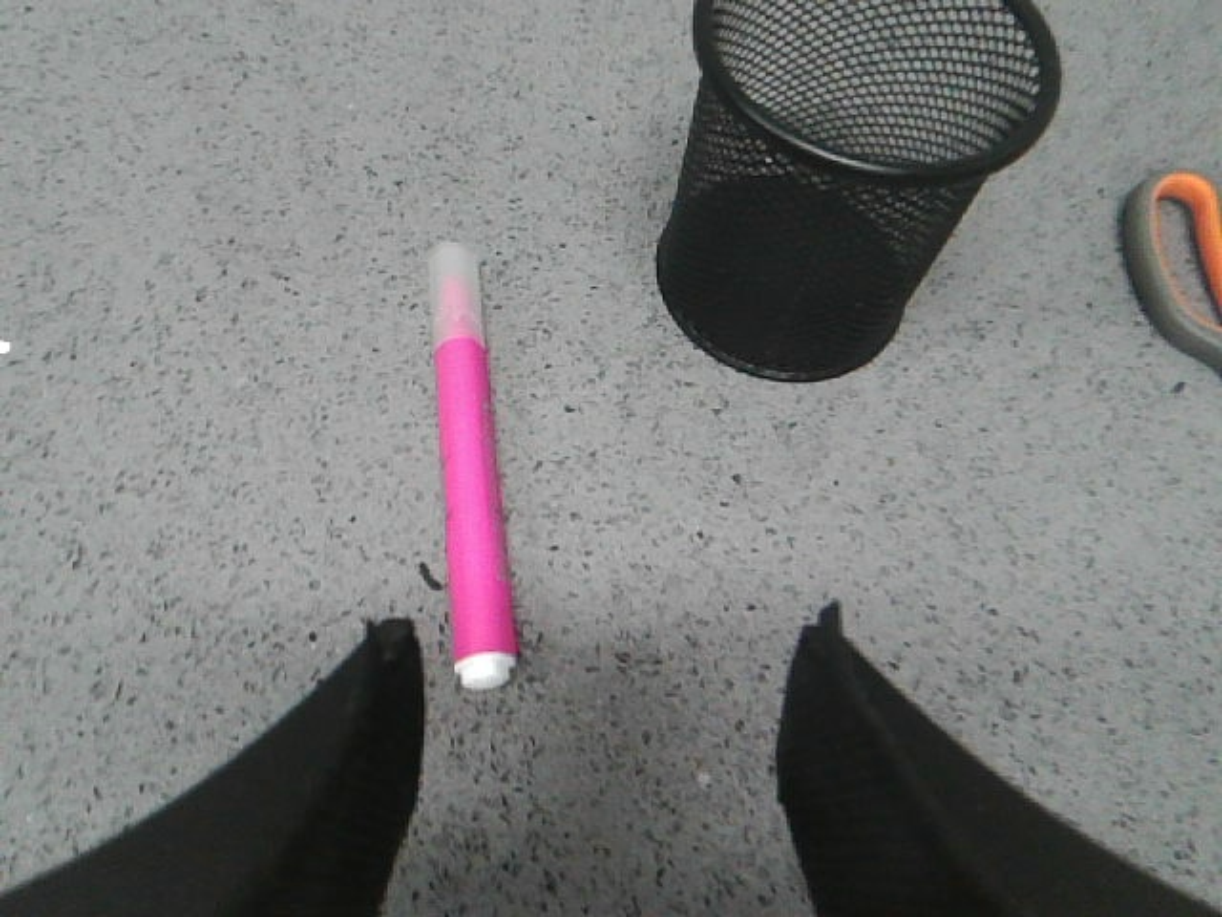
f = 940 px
(1) Where along the depth axis is the bin @ 852,170, counting from the camera? Answer in a sentence.
Solution: It's about 21 centimetres away.
(2) Determine whether the pen @ 470,491 is narrower than 3 centimetres.
Solution: yes
(3) If you measured straight from the pen @ 470,491 to the scissors @ 1180,247 with a ruler, what would you get? Answer in a sentence.
Solution: That's roughly 25 centimetres.
(4) Depth comparison between the scissors @ 1180,247 and the pen @ 470,491: which is farther? Tell me briefly.
Solution: The scissors.
